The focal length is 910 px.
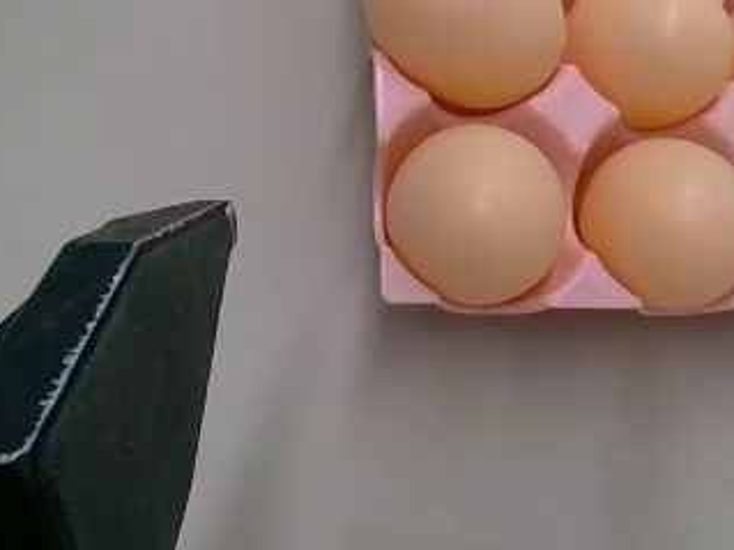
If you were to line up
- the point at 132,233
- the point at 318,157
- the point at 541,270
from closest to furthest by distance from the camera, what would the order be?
the point at 132,233, the point at 541,270, the point at 318,157

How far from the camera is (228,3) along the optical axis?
0.773 feet

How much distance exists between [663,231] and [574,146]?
0.028 metres

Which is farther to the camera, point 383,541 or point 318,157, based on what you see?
point 318,157

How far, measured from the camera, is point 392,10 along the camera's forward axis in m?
0.197

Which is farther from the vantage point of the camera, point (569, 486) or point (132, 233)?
point (569, 486)

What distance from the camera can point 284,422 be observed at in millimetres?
199

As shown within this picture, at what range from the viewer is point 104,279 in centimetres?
7.5

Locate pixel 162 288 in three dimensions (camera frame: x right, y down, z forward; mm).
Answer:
(-18, 1, 82)

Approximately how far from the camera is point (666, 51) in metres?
0.203

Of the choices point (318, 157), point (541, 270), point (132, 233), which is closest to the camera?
point (132, 233)

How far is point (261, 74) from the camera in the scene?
0.755ft

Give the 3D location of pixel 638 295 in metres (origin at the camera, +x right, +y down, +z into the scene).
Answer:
(0.060, 0.005, 0.197)

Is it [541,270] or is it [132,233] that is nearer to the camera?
[132,233]

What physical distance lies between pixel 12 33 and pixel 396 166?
0.099 m

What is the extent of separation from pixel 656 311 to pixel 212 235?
0.129 m

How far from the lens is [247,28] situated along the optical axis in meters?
0.234

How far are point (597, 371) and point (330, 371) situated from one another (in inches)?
2.55

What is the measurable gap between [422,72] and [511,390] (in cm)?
7.6

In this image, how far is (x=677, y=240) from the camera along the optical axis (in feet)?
0.624

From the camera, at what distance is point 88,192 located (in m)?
0.209

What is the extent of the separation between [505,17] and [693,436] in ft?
0.358

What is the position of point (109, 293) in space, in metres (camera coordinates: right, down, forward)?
(-0.020, 0.001, 0.073)
